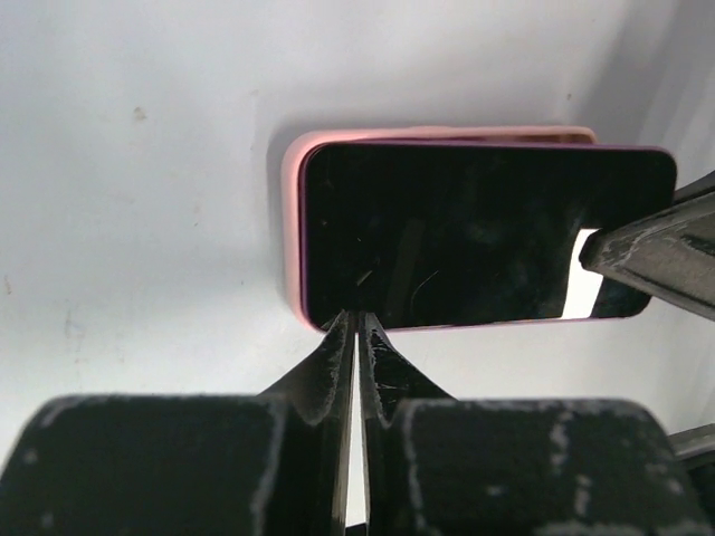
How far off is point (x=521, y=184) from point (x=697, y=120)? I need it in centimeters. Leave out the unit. 16.1
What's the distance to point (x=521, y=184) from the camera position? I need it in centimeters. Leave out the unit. 16.3
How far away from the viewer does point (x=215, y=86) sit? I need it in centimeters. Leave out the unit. 13.4
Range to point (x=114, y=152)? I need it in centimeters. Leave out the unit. 12.9
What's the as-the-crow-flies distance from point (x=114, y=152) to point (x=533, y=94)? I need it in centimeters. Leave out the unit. 16.4
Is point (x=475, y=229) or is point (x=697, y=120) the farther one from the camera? point (x=697, y=120)
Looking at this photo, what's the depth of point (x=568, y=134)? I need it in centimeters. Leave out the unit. 19.1
